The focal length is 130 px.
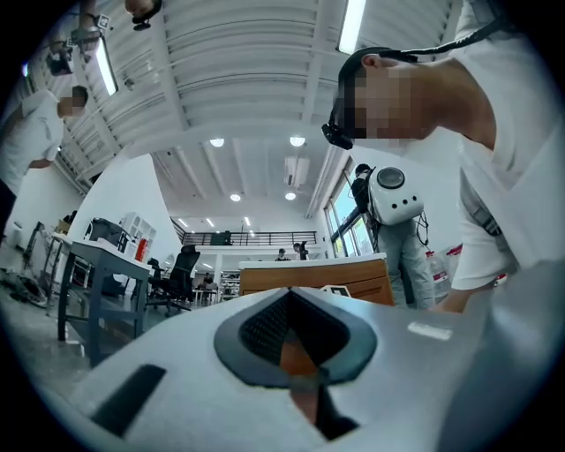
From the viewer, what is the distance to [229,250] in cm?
643.5

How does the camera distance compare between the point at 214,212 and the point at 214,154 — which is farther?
the point at 214,212

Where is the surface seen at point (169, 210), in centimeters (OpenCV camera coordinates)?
(-772.8, -94.9, 723.0)

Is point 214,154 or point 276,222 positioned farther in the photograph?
point 276,222

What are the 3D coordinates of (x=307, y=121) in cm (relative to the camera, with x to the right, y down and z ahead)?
(31.4, -149.6, 163.1)

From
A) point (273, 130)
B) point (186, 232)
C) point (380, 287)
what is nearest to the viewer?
point (380, 287)

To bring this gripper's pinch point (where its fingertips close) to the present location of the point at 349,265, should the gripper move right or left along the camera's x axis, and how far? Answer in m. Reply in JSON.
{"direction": "right", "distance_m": 0.230}

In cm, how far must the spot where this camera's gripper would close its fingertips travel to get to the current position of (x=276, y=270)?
34.4

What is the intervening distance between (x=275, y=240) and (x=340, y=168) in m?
4.69

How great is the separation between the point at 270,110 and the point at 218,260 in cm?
652.0

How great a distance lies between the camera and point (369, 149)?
9.557 ft

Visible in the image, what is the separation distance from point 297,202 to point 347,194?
3405 millimetres

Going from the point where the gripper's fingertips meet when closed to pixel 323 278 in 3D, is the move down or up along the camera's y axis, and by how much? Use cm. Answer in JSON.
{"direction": "down", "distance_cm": 13.3}

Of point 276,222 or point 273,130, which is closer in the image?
point 273,130

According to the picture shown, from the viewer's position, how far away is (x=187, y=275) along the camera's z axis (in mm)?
1572

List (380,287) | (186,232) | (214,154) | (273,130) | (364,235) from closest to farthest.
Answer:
(380,287)
(273,130)
(364,235)
(214,154)
(186,232)

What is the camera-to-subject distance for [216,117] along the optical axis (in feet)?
5.24

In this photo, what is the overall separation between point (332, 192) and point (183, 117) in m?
5.93

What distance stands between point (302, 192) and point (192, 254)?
6178 mm

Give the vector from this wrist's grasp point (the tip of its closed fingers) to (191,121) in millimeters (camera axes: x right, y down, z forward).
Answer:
(-1530, -1719, 1440)

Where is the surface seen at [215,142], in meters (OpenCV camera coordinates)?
(-2.515, -2.961, 4.027)

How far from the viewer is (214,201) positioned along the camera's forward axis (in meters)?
7.83

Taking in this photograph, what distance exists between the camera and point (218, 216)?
7.58 m

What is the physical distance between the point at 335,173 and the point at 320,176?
0.62 meters

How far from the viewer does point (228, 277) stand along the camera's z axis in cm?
605.8

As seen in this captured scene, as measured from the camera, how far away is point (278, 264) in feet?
1.48

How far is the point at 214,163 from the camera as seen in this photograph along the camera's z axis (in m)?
5.90
